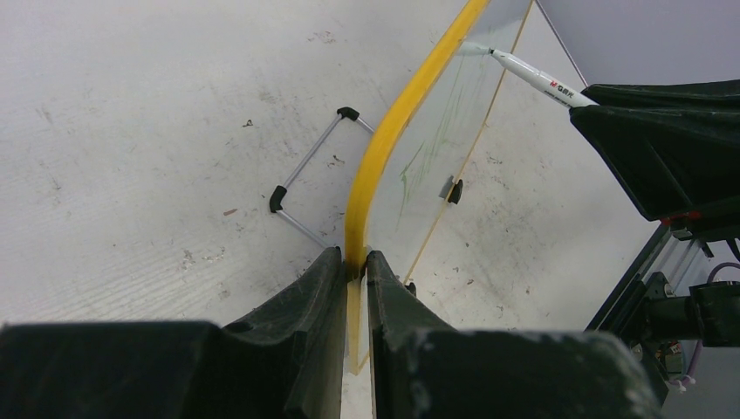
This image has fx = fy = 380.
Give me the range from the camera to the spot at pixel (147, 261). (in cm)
about 29.3cm
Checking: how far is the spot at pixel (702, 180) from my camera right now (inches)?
about 8.0in
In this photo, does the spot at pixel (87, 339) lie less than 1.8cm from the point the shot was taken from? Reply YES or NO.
NO
